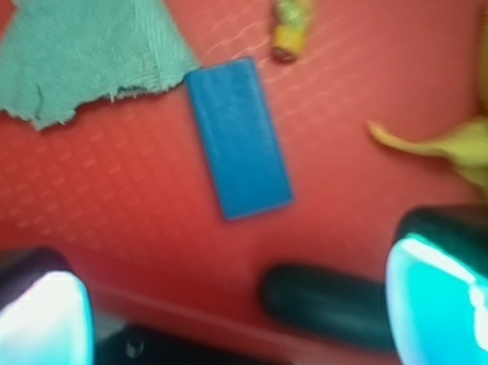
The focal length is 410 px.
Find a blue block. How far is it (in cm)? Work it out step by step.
Pixel: (233, 119)
Opposite edges: (219, 66), (260, 212)
Apparent size = sqrt((260 - 219)**2 + (212 - 66)**2) = 152 px
Actual size ~ 6.0 cm
Depth = focal length * actual size / apparent size = 410 * 6.0 / 152 = 16.2 cm
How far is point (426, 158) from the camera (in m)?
0.180
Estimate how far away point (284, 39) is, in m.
0.174
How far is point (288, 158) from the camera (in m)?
0.179
